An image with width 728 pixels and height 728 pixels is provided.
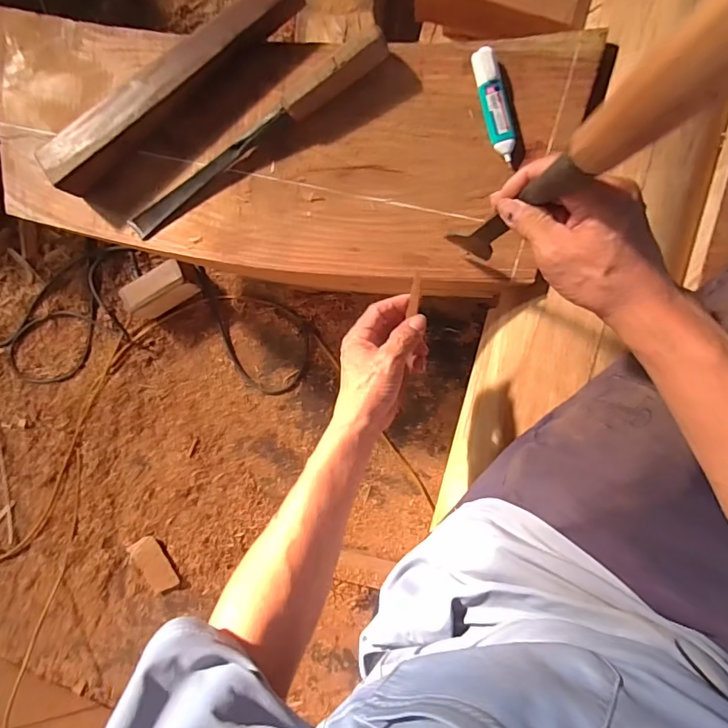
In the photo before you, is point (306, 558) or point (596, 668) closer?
point (596, 668)

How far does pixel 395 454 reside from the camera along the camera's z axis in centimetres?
88.1

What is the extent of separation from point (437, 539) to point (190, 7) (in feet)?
3.38

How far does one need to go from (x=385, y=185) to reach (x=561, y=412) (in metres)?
0.30

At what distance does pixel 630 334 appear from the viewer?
301 mm

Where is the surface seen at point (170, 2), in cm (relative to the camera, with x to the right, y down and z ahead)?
(-37.1, -69.4, 87.5)

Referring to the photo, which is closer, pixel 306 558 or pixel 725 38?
pixel 725 38

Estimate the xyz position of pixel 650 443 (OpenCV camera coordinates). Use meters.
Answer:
(0.221, 0.062, 0.356)

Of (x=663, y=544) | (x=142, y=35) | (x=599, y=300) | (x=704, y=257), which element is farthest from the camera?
(x=142, y=35)

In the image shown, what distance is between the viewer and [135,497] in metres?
0.95

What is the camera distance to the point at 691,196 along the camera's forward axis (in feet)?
1.60

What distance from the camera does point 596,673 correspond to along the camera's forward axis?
0.25m

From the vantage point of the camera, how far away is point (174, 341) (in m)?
0.92

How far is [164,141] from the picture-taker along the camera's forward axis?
1.789 feet

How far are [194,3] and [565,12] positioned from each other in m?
0.72

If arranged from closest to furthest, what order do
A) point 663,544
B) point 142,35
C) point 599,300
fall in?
point 599,300
point 663,544
point 142,35

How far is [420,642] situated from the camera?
34.1 cm

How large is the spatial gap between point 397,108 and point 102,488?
2.979 feet

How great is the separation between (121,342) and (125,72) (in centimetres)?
53.3

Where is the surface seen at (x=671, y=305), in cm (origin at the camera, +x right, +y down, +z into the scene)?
(19.2, -3.7, 28.7)

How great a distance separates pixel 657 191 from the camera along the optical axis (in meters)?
0.47

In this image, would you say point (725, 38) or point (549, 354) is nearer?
point (725, 38)

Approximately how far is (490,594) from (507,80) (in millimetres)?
496
